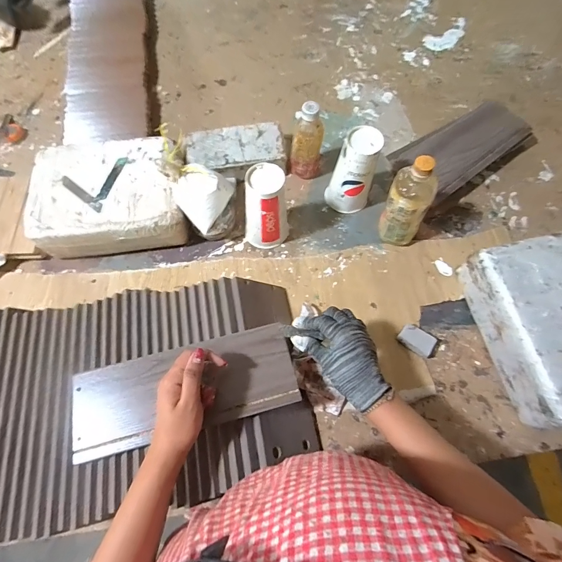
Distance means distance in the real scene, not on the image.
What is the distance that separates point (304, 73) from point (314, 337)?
714mm

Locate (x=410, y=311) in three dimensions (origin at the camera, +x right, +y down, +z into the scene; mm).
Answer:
(246, 57, 648)

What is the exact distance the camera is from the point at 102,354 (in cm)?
50.3

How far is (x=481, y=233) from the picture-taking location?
2.359ft

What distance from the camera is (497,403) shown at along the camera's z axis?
23.09 inches

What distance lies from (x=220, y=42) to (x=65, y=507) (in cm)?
101.8

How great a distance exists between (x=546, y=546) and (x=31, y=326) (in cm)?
68.0

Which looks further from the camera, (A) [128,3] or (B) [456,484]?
(A) [128,3]

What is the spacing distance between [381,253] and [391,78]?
50.2 cm

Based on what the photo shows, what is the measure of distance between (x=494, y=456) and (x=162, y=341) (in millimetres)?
557

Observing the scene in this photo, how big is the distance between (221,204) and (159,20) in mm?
648

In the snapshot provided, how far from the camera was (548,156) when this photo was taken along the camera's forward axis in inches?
32.01

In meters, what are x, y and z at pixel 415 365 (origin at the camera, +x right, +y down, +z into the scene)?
(0.237, 0.149, 0.603)

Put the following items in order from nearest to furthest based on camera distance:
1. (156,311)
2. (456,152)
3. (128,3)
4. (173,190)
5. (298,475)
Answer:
(298,475) → (156,311) → (173,190) → (456,152) → (128,3)

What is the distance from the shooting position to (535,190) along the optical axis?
759 millimetres

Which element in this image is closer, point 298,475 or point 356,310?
point 298,475

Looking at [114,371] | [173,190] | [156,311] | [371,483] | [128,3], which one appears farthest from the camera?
[128,3]

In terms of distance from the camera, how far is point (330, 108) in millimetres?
836

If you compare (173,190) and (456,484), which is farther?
(173,190)

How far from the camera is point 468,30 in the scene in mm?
944

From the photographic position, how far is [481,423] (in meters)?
0.57

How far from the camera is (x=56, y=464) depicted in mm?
450

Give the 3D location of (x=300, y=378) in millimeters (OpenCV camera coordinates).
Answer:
(32, 159, 556)
